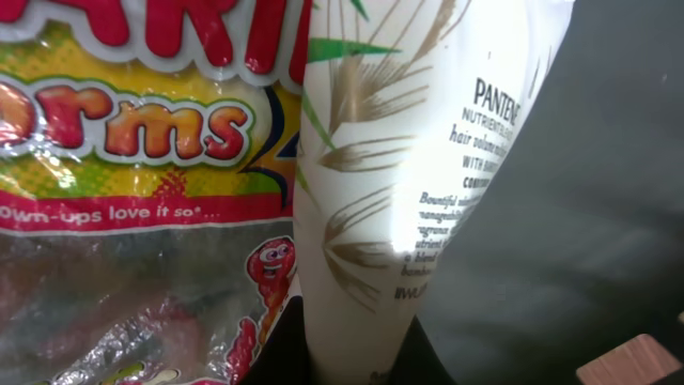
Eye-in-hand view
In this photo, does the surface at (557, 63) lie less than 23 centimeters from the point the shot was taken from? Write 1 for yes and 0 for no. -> 1
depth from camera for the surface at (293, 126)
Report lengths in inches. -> 4.0 inches
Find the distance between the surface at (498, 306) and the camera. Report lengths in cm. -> 12.9 centimeters
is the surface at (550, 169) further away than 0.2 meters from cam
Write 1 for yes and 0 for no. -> 0
